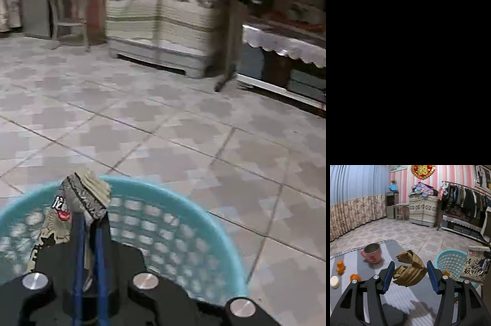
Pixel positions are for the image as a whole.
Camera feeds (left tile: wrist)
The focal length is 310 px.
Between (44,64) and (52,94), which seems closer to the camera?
(52,94)

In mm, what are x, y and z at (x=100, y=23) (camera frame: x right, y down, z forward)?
(-487, -1163, 2400)

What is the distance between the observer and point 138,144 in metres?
1.305

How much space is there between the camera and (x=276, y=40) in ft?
5.443

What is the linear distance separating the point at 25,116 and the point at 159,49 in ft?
3.263

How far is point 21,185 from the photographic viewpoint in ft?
3.323

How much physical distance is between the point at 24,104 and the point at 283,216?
1.317 meters

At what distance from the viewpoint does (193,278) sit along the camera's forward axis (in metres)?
0.335

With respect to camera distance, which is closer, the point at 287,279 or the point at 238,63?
the point at 287,279

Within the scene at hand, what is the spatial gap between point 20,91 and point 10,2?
4.935 ft

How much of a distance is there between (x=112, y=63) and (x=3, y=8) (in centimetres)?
138.3

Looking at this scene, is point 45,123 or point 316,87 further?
point 316,87

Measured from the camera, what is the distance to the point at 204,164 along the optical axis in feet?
4.082

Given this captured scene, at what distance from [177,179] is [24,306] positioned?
1095 millimetres

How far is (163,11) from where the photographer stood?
178.7cm

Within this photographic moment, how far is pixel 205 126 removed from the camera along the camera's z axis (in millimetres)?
1480

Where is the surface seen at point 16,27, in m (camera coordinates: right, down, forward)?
(-1.398, -1.345, 2.646)

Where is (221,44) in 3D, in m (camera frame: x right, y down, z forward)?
(0.420, -0.771, 1.984)

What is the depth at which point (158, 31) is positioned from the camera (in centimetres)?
187.9

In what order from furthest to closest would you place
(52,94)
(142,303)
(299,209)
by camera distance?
(52,94) → (299,209) → (142,303)

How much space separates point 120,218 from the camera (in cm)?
36.4

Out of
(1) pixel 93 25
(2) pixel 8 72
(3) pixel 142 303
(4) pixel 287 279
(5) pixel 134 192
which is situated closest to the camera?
(3) pixel 142 303

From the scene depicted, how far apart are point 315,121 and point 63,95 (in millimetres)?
1446
